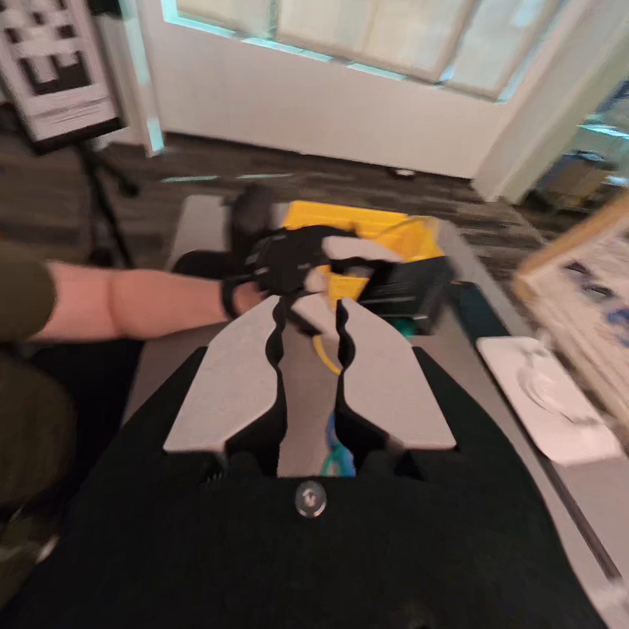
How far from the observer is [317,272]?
284 mm

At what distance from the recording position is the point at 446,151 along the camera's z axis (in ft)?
9.377

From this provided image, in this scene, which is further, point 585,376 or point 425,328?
point 585,376

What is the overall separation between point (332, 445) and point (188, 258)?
404mm

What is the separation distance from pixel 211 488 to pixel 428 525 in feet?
0.134

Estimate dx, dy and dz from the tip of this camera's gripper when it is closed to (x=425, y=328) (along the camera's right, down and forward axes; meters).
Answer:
(0.086, 0.017, 0.055)

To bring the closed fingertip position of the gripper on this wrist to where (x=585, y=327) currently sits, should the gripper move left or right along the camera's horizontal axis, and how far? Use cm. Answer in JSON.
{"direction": "right", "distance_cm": 37.2}

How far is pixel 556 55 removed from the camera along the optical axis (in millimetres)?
2333

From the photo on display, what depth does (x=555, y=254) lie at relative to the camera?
413 mm

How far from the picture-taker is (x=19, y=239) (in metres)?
1.349

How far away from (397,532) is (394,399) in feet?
0.109

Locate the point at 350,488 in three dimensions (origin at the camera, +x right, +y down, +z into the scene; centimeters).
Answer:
(0.7, 3.4, 5.2)

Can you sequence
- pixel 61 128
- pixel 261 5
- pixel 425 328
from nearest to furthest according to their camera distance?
pixel 425 328, pixel 61 128, pixel 261 5

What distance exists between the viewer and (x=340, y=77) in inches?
88.27

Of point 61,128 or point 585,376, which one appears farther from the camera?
point 61,128

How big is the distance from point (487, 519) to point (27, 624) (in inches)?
3.07

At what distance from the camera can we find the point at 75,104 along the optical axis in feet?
1.903

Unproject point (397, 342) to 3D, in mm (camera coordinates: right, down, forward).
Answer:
(30, 10, 96)

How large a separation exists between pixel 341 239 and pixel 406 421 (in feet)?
0.746

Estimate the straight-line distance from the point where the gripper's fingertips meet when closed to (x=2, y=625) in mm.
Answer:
513

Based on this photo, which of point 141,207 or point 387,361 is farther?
point 141,207

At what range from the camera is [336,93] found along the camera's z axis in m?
2.320

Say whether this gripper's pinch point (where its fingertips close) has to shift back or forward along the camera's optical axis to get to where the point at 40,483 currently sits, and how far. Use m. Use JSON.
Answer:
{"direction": "forward", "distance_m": 0.176}

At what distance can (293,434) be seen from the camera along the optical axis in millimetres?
355

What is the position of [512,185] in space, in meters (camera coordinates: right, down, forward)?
(2.261, -1.478, 3.018)

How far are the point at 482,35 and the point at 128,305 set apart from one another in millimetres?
3424

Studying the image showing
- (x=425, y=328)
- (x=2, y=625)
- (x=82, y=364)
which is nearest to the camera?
(x=425, y=328)
